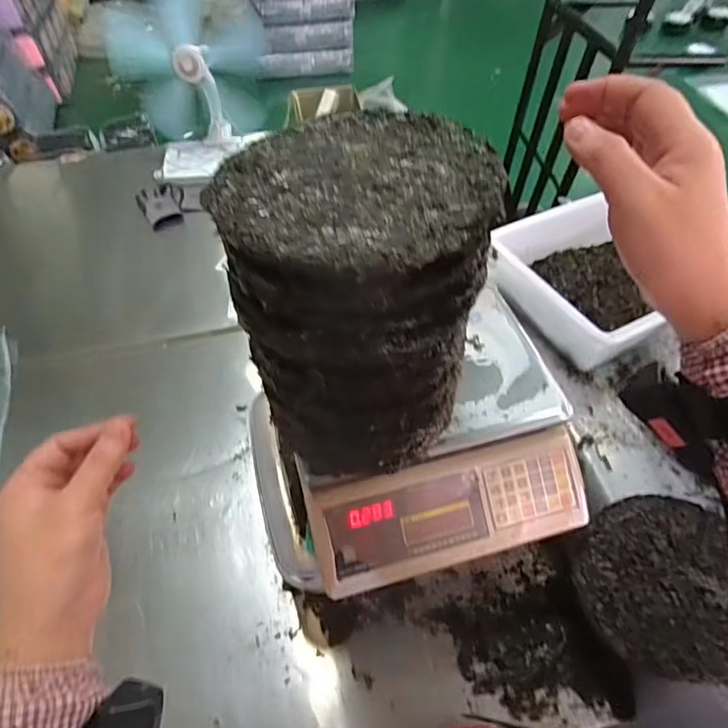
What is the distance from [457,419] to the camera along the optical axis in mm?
579

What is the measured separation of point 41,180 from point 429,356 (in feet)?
7.62

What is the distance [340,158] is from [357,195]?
2.16 inches

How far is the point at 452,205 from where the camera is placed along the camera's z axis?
33.2 cm

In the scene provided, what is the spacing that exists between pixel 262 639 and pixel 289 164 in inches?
24.32

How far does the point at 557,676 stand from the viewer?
65.8 centimetres

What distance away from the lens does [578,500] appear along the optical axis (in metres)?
0.61

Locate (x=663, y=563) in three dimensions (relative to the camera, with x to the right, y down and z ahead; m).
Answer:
(0.356, 0.237, 0.600)

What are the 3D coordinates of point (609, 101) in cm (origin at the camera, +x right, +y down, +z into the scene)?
(13.9, -14.9, 28.6)

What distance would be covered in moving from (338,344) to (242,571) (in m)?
0.53

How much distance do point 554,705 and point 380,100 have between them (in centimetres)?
139.9

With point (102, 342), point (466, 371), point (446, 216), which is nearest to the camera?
point (446, 216)

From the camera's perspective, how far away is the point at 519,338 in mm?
658

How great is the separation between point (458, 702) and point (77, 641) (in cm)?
52.2

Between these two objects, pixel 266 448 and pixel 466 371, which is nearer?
pixel 466 371

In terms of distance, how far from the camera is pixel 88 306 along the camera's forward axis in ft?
3.69

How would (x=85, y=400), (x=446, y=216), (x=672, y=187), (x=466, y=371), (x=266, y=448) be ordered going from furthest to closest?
(x=85, y=400)
(x=266, y=448)
(x=466, y=371)
(x=446, y=216)
(x=672, y=187)

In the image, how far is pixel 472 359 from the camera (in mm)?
634

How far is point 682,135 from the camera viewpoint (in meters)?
0.26

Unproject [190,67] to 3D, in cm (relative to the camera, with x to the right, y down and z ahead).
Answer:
(-42.9, -73.2, 124.3)

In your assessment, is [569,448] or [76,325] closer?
[569,448]

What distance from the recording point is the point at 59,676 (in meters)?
0.28

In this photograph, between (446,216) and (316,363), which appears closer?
(446,216)
